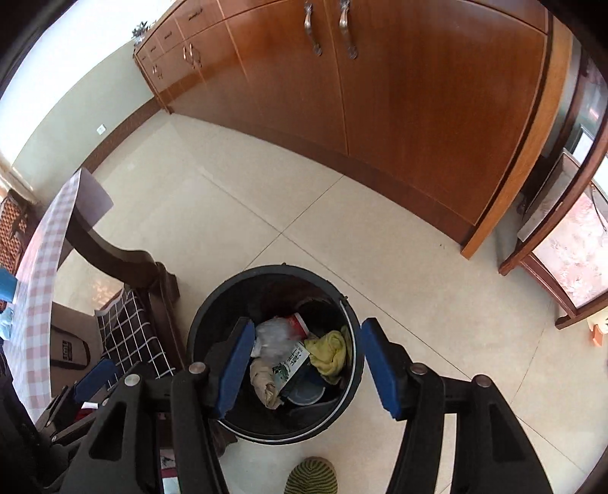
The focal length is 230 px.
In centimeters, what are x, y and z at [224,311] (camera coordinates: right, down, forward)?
(-13.0, 7.9, 34.9)

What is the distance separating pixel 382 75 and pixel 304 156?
478mm

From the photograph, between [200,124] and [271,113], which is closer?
[271,113]

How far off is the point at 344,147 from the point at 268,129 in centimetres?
36.5

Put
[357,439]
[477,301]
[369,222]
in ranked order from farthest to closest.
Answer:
1. [369,222]
2. [477,301]
3. [357,439]

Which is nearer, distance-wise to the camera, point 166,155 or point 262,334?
point 262,334

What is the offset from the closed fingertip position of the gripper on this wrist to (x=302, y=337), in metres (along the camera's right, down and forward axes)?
(-0.009, 0.107, 0.298)

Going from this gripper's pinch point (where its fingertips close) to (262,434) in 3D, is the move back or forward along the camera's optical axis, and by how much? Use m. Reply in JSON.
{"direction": "forward", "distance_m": 0.100}

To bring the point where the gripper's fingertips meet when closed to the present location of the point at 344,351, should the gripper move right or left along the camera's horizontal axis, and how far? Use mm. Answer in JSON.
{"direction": "right", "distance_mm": 62}

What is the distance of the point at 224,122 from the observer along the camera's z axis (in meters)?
0.991

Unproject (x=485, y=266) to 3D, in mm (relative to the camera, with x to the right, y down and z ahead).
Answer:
(475, 14, 488)

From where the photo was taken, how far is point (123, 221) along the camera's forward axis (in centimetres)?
90.9

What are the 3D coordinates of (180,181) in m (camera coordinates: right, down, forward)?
(-0.572, -0.363, 0.906)

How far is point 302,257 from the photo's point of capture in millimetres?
606

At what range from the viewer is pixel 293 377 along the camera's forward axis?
38.2cm

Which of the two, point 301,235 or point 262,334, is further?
point 301,235

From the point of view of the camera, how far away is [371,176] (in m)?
0.609

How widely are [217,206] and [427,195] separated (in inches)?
26.04

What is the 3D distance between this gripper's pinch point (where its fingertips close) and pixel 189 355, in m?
0.254

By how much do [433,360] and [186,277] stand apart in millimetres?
711

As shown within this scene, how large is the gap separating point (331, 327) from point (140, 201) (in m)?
1.116

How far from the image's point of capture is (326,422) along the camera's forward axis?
0.722ft

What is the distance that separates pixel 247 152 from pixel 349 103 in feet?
1.866

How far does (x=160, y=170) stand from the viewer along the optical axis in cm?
102.6

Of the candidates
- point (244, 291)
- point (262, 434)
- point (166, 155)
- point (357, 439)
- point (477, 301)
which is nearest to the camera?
point (262, 434)

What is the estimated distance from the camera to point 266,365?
378mm

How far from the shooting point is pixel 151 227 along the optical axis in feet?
2.670
